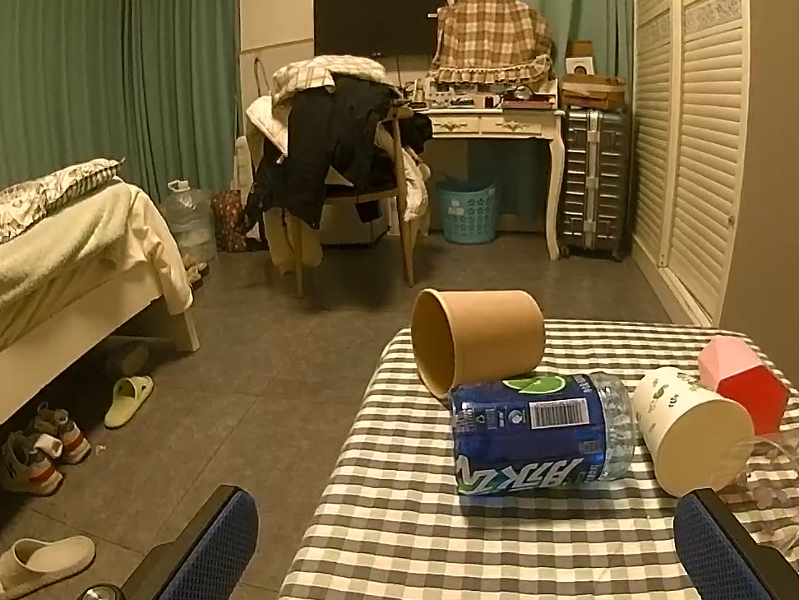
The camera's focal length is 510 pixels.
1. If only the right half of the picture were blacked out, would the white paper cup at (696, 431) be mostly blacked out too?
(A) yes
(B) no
A
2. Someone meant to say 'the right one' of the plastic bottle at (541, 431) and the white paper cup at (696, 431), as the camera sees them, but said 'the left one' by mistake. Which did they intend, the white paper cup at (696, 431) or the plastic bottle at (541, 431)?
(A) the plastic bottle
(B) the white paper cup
B
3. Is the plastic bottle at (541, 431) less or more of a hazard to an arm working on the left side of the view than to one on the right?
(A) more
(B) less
B
